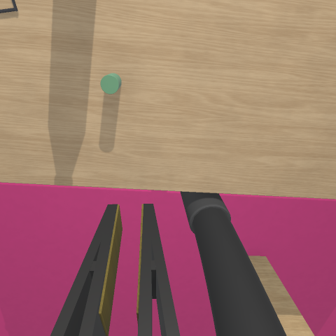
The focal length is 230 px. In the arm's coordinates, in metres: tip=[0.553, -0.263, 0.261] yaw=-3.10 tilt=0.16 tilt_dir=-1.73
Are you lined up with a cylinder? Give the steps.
Cylinder: pixel (111, 83)
Going straight down, the gripper lands at: (140, 100)
Error right in the image ≈ -0.043 m
Error up in the image ≈ 0.032 m
Image right, in the arm's axes = (cos(yaw), sin(yaw)) = (cos(-3.10), sin(-3.10)) = (-0.999, -0.042)
Image up, in the arm's axes = (-sin(yaw), cos(yaw)) = (0.042, -0.999)
Move = error right × image right + error up × image up = -0.043 × (-0.999, -0.042) + 0.032 × (0.042, -0.999) = (0.044, -0.030) m
New position = tip + move = (0.553, -0.263) + (0.044, -0.030) = (0.597, -0.293) m
Distance to move = √(0.044² + (-0.030)²) = 0.053 m
Lined up (within 0.02 m)? 0.053 ≥ 0.02, so no
